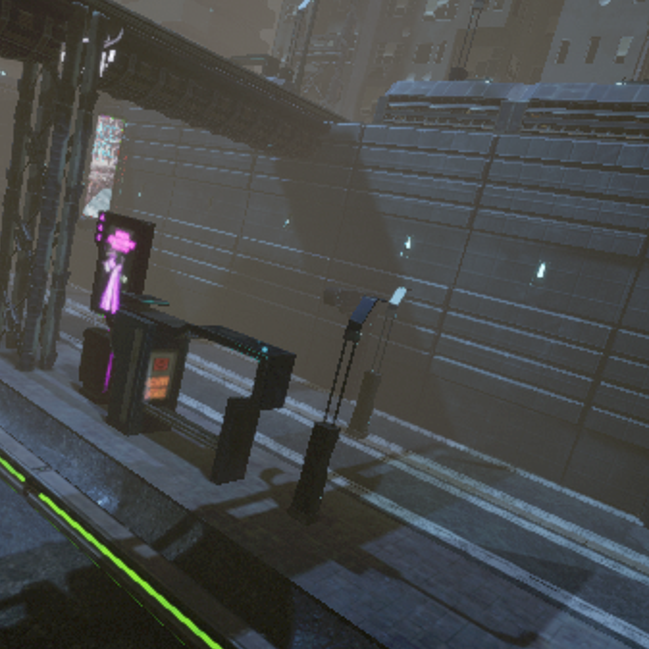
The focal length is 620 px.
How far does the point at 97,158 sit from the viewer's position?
39548 millimetres

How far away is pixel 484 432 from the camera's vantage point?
2546 cm

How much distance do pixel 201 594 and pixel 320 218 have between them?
21.3 m

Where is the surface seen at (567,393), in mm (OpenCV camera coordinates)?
(8446, 2582, 23718)

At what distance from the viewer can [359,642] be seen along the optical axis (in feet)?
36.9

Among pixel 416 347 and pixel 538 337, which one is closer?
pixel 538 337

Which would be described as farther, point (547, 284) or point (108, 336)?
point (547, 284)

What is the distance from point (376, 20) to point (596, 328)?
30.6 meters

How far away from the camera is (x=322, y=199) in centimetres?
2973

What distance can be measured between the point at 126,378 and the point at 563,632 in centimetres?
1232

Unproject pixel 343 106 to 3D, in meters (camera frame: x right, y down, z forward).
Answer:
(0.94, -14.93, 44.48)

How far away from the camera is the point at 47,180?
19278 mm

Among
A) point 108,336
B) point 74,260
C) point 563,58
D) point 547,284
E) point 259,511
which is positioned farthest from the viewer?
point 74,260

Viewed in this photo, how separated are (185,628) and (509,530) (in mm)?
10443

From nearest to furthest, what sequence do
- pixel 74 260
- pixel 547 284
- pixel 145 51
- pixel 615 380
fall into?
pixel 145 51
pixel 615 380
pixel 547 284
pixel 74 260

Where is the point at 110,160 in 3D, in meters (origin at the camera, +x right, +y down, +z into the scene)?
(-13.95, -10.53, 38.77)

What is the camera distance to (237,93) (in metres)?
24.5

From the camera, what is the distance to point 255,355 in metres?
15.0

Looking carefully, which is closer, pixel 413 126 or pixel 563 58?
pixel 413 126

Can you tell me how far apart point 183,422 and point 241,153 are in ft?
64.5

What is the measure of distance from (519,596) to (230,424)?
25.2 ft

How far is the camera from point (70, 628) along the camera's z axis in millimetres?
10373

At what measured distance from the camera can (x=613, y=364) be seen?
23.0 metres
